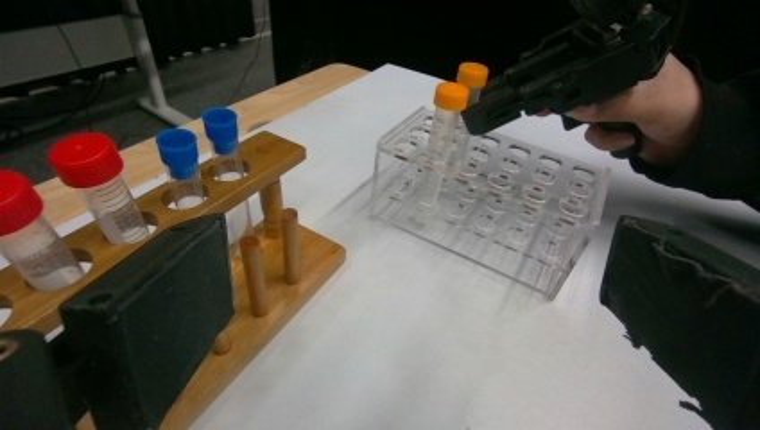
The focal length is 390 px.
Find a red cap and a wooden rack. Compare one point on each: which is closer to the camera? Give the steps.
Red cap: at (85, 160), depth ≈ 13.7 cm
Wooden rack: at (269, 154), depth ≈ 23.3 cm
Compare the depths: 13.7 < 23.3
Closer: red cap
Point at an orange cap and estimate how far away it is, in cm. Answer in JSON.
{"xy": [452, 94], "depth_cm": 24.1}
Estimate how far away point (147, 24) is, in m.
1.85
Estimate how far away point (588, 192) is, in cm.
26.1
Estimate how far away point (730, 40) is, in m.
0.74
